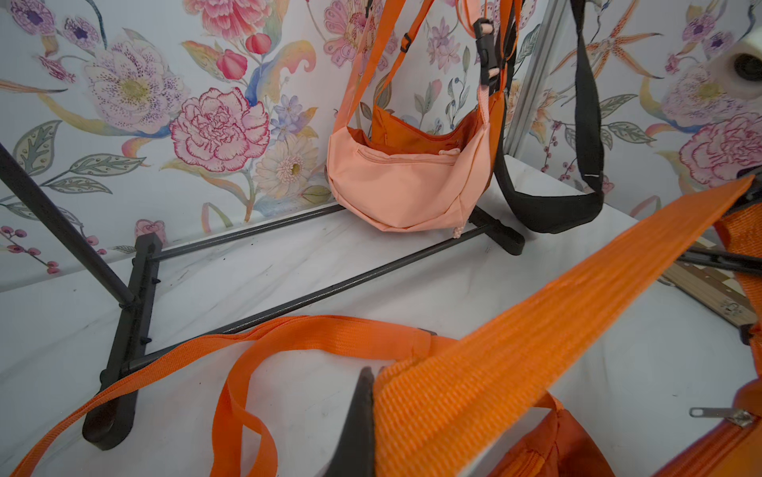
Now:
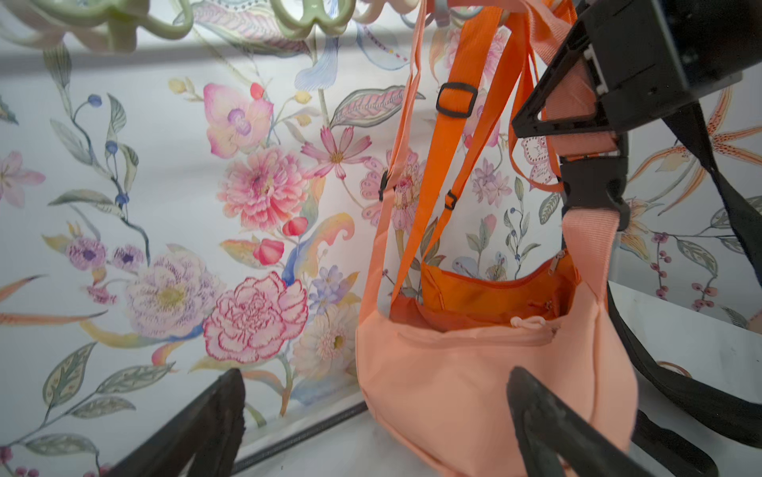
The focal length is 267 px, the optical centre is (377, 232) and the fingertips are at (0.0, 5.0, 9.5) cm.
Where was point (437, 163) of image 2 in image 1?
[393, 3]
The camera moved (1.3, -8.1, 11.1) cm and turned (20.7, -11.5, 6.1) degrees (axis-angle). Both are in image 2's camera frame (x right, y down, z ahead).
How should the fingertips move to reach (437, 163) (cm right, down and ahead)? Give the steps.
In image 1: (393, 3)
Lens distortion: small, but non-square pixels can throw off triangulation
Depth by eye ≈ 30.7 cm
Right of the camera ≈ 6.8 cm
Down from the camera ≈ -7.4 cm
Offset = (right, down, depth) − fingertips = (6.8, -7.4, 30.7) − (0.0, 5.0, 9.5) = (6.8, -12.4, 21.2) cm
Is that point where the fingertips would close? no
